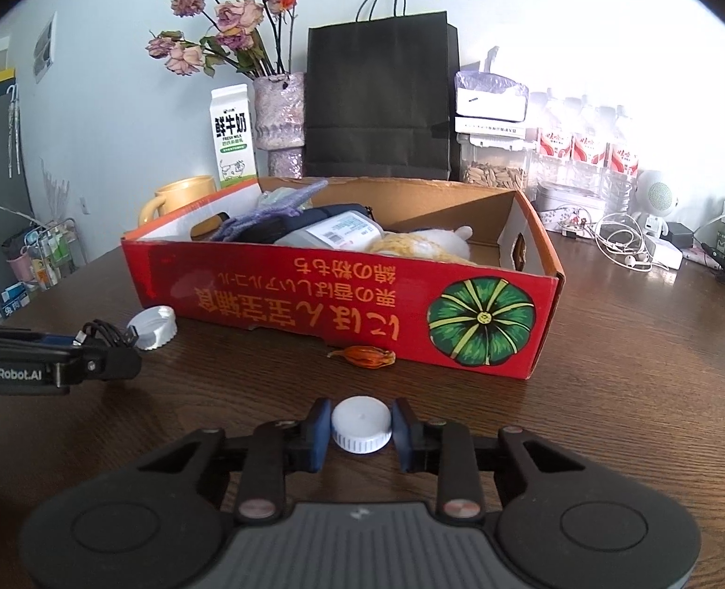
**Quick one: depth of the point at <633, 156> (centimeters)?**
40.9 cm

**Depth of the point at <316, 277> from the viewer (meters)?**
0.200 m

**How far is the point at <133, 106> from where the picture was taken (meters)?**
0.840 m

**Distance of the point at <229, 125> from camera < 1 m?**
Yep

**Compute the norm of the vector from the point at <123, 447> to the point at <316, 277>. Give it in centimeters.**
15.3 cm

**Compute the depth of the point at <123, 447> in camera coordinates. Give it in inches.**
5.8 in

